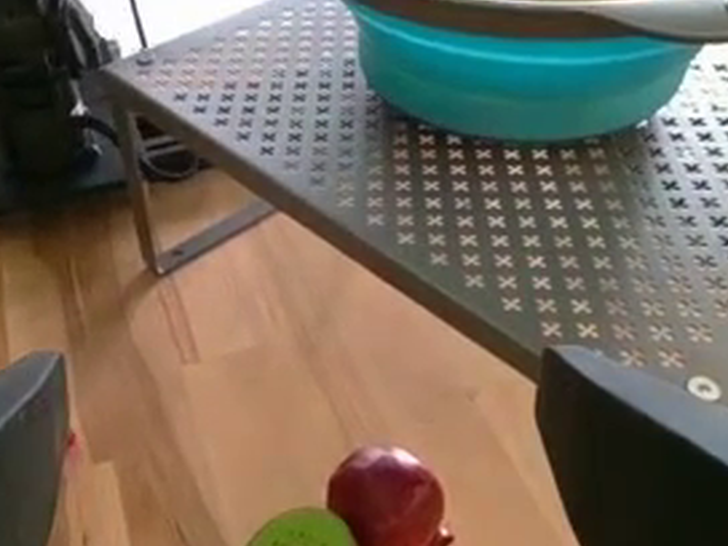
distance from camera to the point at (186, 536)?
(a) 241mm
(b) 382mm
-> b
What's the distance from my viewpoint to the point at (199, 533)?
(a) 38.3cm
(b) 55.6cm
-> a
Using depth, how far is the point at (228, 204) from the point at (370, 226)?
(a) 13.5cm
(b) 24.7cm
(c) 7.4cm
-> b
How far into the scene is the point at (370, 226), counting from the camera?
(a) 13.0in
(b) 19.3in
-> a
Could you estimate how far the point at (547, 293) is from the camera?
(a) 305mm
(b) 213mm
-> a
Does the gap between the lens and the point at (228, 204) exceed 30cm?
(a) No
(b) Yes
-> b
